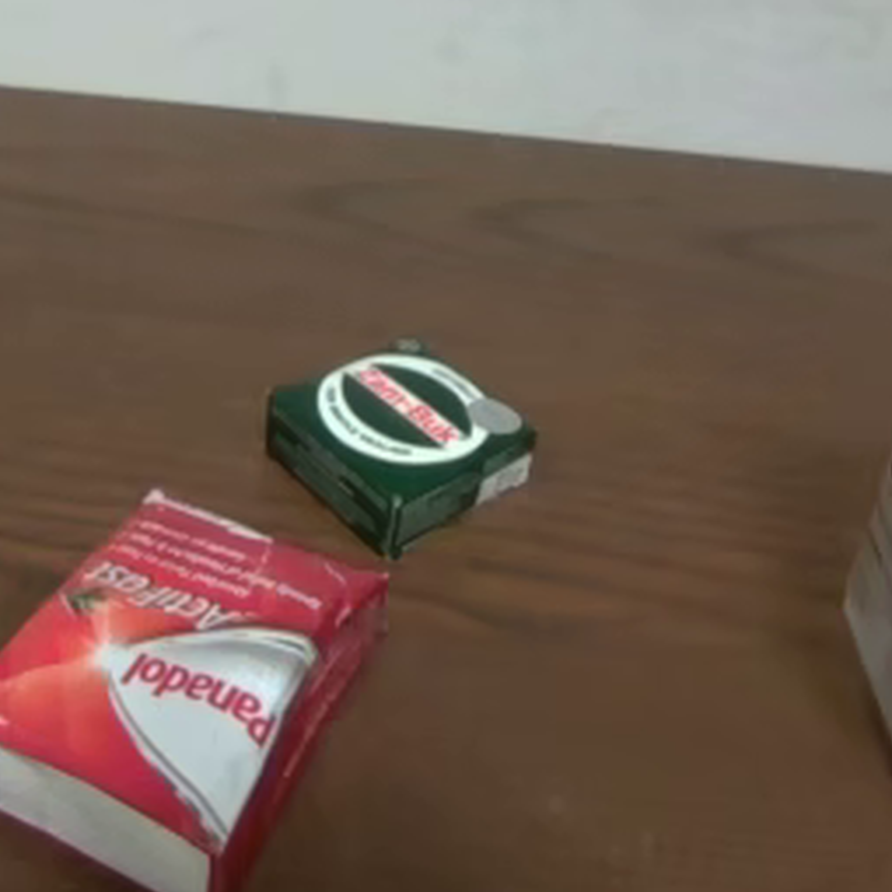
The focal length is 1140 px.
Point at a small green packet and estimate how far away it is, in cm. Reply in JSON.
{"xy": [397, 446], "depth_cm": 34.6}
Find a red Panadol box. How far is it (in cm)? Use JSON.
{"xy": [173, 694], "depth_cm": 25.0}
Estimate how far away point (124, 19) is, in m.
0.59
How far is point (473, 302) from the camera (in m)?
0.47
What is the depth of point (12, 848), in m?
0.25
